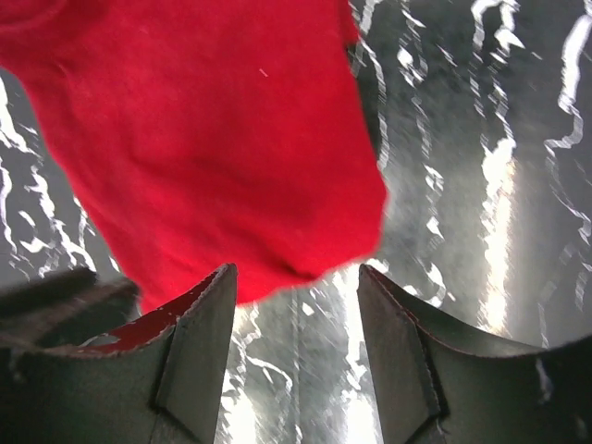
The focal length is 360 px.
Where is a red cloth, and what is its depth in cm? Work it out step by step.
Location: (204, 129)
Edges: (54, 157), (365, 131)
Apparent size = √((365 − 54)² + (157 − 131)²) = 312 px
Physical size ≈ 18.9 cm
Distance = focal length × physical size / apparent size = 360 × 18.9 / 312 = 21.8 cm
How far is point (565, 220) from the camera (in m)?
0.226
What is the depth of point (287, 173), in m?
0.202
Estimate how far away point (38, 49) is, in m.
0.213
